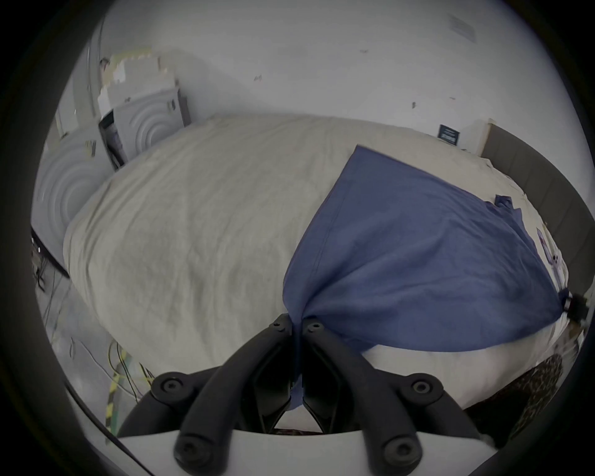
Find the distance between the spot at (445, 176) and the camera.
0.368 metres
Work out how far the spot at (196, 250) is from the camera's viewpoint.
0.207 metres
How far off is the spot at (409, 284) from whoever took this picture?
0.165 metres
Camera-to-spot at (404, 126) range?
0.833 metres
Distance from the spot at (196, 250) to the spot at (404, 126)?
1.255 metres
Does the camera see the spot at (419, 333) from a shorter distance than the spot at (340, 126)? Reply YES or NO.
YES
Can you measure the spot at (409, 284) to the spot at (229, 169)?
0.381 metres
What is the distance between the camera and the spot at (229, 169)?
0.343 metres
